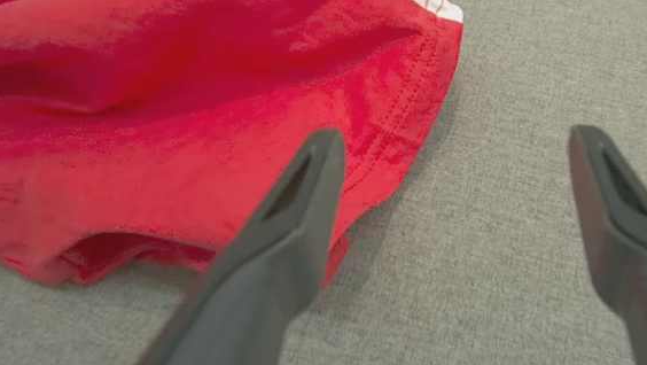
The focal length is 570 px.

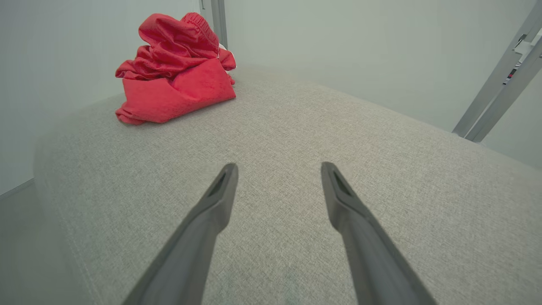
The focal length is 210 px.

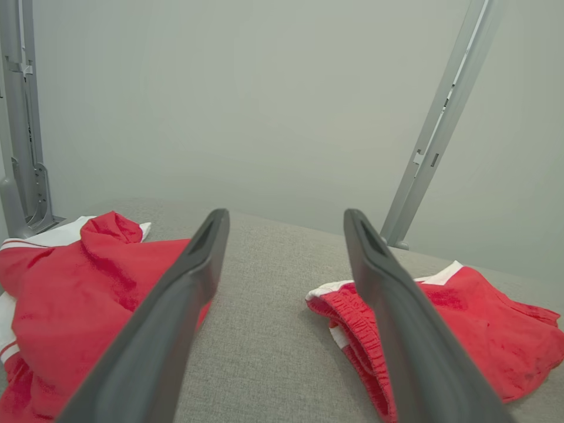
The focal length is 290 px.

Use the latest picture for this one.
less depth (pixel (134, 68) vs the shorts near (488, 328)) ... The shorts near (488, 328)
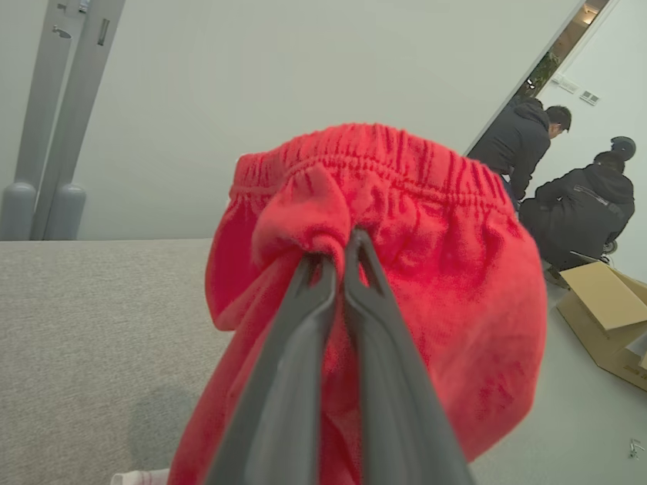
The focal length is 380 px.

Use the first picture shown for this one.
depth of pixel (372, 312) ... 8 in
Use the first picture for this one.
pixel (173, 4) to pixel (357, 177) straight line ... 3 in
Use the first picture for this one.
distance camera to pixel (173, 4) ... 8 in
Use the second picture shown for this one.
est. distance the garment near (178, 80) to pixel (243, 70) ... 8 in
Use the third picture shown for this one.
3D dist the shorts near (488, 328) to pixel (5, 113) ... 37 in
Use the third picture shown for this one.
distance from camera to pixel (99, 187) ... 32 in
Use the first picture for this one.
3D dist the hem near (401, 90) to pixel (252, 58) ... 2 in
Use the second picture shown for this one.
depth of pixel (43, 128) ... 22 in
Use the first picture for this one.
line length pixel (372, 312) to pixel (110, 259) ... 4 in
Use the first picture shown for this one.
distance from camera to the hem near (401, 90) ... 8 in
